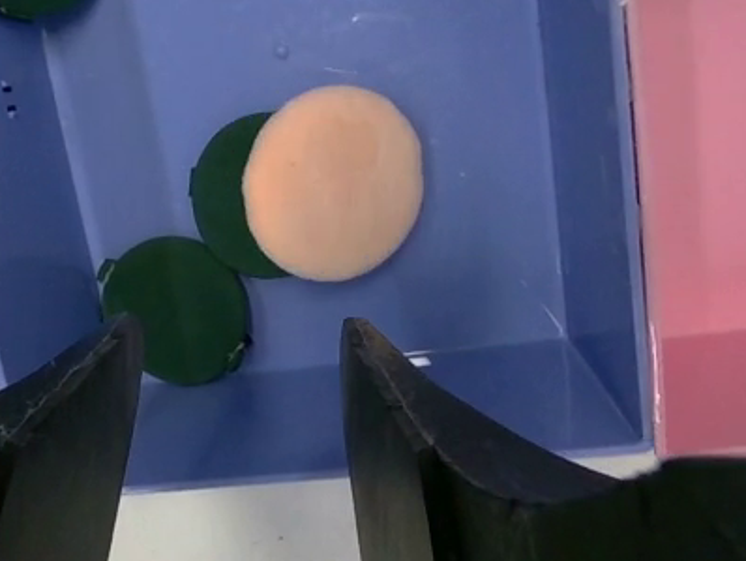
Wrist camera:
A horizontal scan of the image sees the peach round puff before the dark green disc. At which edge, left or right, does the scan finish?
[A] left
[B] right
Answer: [A]
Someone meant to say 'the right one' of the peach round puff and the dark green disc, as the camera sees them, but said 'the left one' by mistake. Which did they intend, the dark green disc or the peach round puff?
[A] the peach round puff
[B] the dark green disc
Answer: [A]
